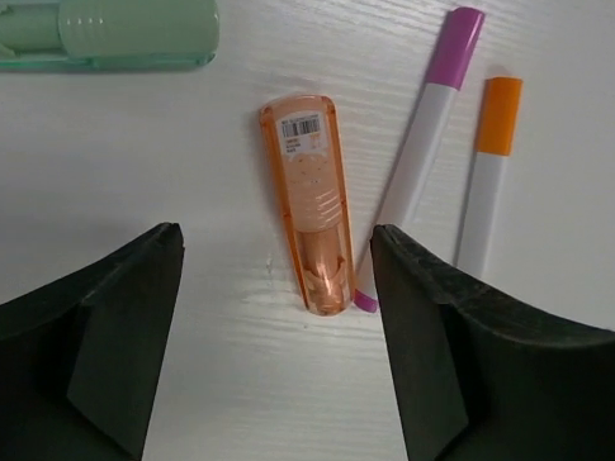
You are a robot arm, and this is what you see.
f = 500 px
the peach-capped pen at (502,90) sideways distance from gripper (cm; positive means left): -8.7
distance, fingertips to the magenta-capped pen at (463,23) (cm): 10.7
